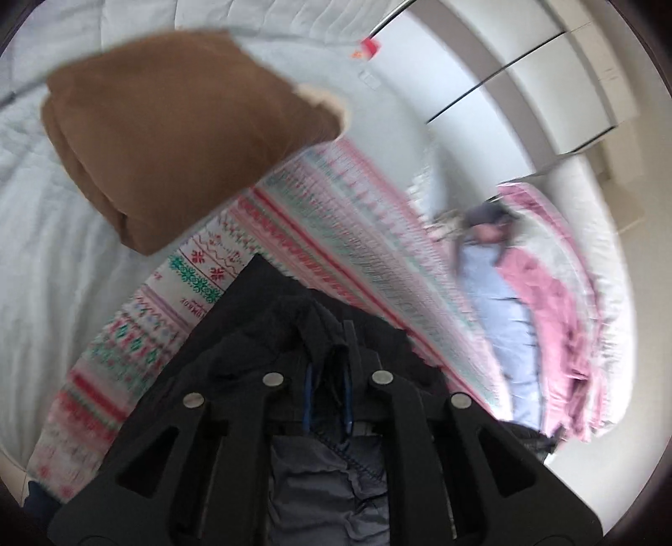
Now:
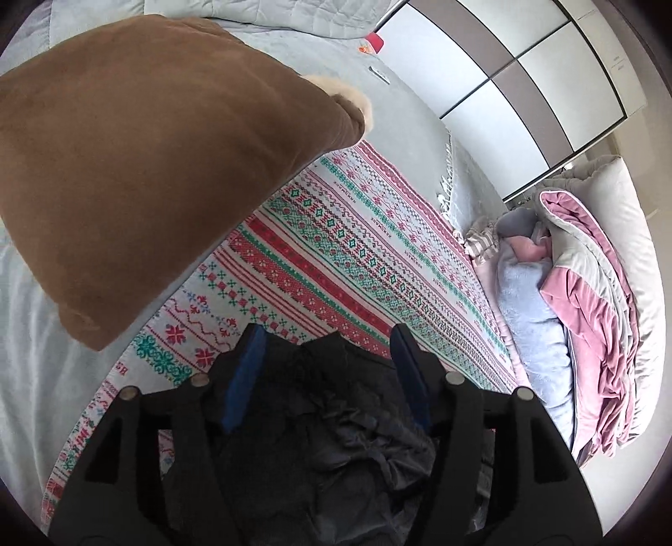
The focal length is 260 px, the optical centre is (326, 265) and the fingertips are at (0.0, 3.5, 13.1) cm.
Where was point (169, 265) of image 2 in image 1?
[196, 209]
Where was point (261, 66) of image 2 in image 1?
[264, 81]
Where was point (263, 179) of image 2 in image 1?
[264, 162]
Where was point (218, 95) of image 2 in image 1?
[234, 102]
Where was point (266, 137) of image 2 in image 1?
[267, 133]
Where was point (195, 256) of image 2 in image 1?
[214, 206]
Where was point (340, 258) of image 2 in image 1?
[317, 222]
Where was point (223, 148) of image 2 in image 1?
[238, 138]
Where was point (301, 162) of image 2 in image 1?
[290, 152]
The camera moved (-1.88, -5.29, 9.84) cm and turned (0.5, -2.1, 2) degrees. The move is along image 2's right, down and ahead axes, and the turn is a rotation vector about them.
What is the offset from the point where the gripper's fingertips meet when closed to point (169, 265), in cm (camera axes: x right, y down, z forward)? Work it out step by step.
Same point in image 1: (196, 209)
Lens distortion: too large to triangulate
Depth by eye ≈ 13.7 cm
Right of the camera ≈ -9.6 cm
Down from the camera ≈ 0.0 cm
From the fingertips = (right, down, depth) − fingertips = (-9.6, 0.0, 13.7) − (0.0, 3.5, 13.1) = (-9.6, -3.5, 0.6) cm
Between the fingers? no
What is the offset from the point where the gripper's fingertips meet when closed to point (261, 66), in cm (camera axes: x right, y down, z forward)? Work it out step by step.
Same point in image 1: (264, 81)
Lens distortion: too large to triangulate
Depth by eye ≈ 20.1 cm
Right of the camera ≈ -6.7 cm
Down from the camera ≈ -20.3 cm
From the fingertips = (right, down, depth) − fingertips = (-6.7, -20.3, 20.1) − (0.0, 3.5, 13.1) = (-6.7, -23.8, 7.0) cm
Between the fingers? no
